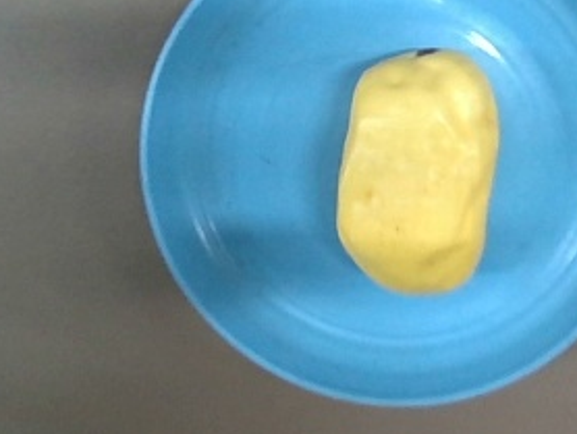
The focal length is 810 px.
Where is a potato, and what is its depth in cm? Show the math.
Location: (426, 131)
Edges: (400, 292), (435, 51)
Apparent size = sqrt((435 - 400)^2 + (292 - 51)^2) = 244 px
Real size ≈ 8.9 cm
Depth = focal length * real size / apparent size = 810 * 8.9 / 244 = 29.5 cm
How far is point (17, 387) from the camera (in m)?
0.365
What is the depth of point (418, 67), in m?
0.289
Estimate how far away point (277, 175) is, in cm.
33.6
